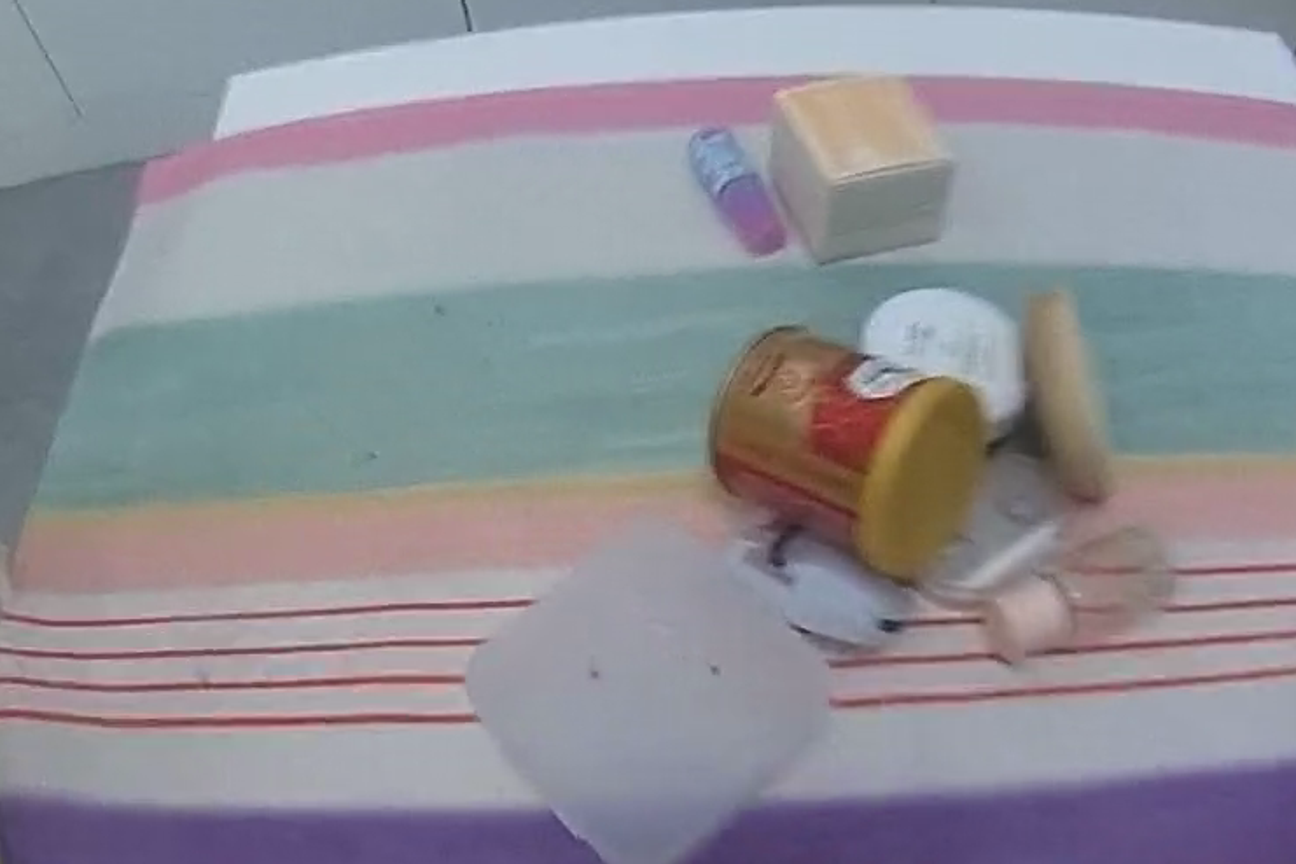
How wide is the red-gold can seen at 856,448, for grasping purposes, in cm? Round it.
I'd estimate 5 centimetres.
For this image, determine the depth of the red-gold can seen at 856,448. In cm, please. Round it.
It's roughly 27 centimetres from the lens.
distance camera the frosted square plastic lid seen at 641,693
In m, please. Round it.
Its depth is about 0.31 metres.
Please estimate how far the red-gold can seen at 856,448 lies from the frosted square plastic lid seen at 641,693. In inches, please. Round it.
Somewhere around 4 inches.
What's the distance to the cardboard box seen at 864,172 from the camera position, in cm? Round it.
33 centimetres.
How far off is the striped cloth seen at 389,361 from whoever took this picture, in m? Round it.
0.38 metres, roughly.
